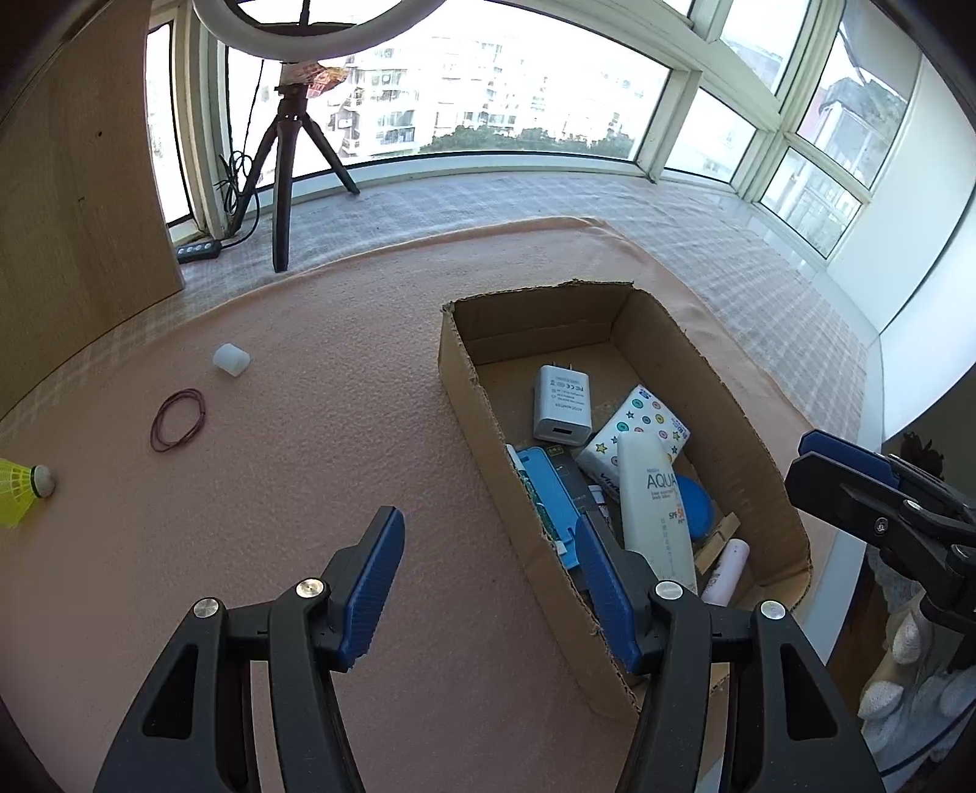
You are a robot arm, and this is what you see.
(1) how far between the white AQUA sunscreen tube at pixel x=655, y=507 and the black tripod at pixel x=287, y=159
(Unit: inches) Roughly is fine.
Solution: 16 inches
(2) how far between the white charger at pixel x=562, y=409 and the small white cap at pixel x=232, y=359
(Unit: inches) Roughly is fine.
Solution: 10 inches
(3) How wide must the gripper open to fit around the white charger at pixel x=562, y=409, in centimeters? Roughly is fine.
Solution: 4 centimeters
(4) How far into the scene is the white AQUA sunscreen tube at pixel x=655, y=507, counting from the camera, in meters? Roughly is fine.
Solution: 0.18 meters
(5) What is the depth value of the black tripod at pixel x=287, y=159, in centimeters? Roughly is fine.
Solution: 26 centimeters
